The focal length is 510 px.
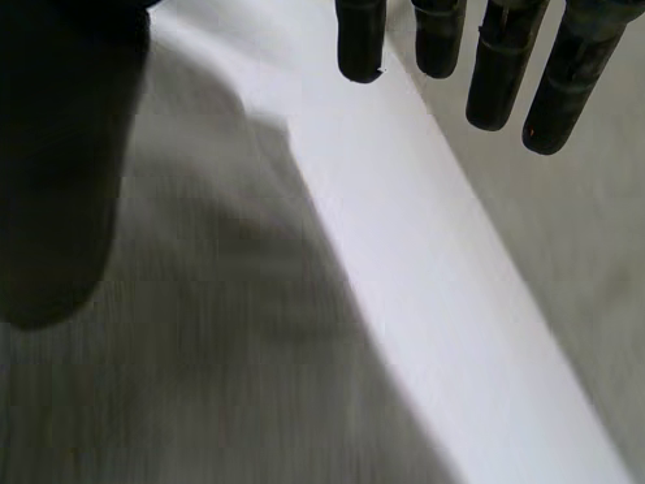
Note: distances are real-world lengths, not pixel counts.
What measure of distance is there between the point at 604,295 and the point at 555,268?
0.228ft

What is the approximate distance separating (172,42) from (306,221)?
6.38 inches

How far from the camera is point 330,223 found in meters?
0.400

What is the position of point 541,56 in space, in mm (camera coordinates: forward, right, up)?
(729, 315, 266)

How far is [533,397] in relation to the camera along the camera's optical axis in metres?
0.503

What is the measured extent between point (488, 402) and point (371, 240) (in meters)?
0.169

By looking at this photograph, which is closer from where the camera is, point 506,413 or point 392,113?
point 506,413

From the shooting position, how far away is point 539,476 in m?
0.418

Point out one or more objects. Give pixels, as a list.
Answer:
- towel [187,405]

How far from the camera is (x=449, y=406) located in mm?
379

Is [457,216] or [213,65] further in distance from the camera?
[457,216]

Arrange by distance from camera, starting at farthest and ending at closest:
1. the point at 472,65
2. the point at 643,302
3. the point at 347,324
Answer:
the point at 472,65, the point at 643,302, the point at 347,324

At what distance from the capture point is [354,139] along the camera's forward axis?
0.526 meters

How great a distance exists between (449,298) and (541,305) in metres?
0.265

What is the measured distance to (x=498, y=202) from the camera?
74.2 centimetres

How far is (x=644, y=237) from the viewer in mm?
610

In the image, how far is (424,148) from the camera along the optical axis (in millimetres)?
691

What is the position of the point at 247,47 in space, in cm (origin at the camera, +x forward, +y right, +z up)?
(46.3, -6.6, 17.3)
